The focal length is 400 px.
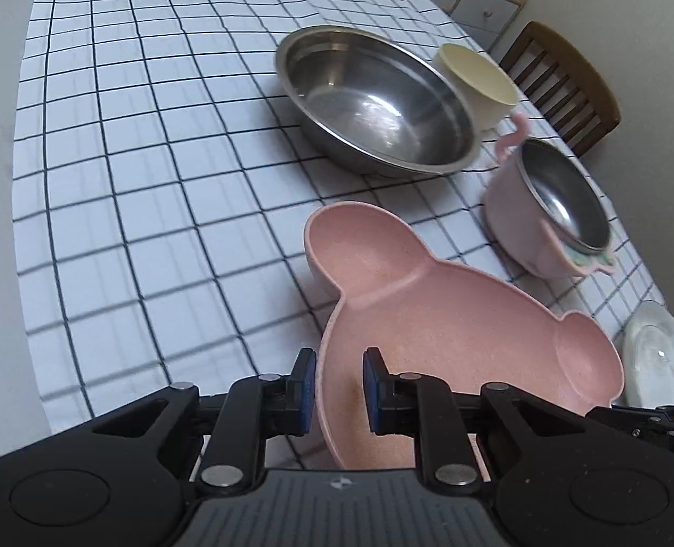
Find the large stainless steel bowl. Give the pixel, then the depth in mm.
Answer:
(375, 104), 368 mm

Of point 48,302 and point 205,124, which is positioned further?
point 205,124

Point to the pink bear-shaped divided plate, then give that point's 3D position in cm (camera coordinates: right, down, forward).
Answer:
(444, 329), at (5.5, 2.9, 19.9)

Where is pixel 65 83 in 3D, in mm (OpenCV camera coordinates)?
(-225, -156, 247)

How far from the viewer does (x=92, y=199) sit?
21.7 centimetres

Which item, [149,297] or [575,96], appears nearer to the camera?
[149,297]

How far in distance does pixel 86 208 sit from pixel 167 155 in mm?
70

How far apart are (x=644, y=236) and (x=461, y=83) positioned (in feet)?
3.160

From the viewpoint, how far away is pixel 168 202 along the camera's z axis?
0.237m

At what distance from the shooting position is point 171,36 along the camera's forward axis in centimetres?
31.7

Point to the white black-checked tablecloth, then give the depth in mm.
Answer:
[130, 173], 236 mm

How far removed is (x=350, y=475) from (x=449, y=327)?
5.90 inches

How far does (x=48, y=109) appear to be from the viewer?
0.757 feet

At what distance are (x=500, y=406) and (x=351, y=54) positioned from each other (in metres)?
0.350

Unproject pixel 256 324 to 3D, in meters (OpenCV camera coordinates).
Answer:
(-0.045, 0.029, 0.223)

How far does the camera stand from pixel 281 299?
9.33 inches

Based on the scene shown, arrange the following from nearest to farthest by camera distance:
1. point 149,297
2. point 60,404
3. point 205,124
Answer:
point 60,404
point 149,297
point 205,124

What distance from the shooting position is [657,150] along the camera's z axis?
807 millimetres

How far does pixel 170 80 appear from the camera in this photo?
0.946 feet

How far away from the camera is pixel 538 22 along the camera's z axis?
3.049 ft
